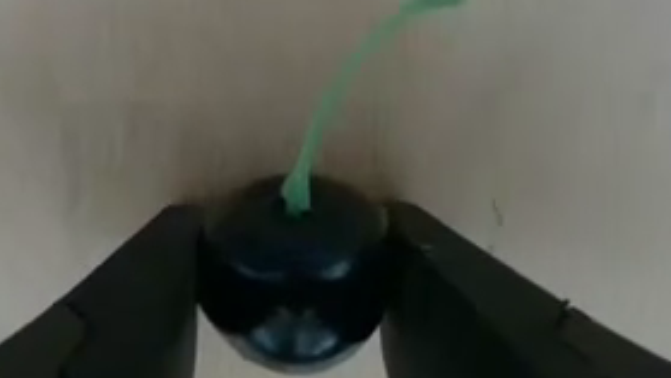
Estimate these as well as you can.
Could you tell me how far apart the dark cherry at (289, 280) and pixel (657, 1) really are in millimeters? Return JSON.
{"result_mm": 60}
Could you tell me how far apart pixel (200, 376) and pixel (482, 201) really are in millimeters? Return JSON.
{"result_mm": 49}
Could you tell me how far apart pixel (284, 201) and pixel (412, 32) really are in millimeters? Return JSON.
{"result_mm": 27}
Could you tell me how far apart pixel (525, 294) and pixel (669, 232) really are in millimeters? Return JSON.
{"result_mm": 48}
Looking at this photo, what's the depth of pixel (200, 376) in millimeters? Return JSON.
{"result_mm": 118}
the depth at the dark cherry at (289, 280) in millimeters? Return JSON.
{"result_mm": 91}
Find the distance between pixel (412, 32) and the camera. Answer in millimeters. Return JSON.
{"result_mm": 102}
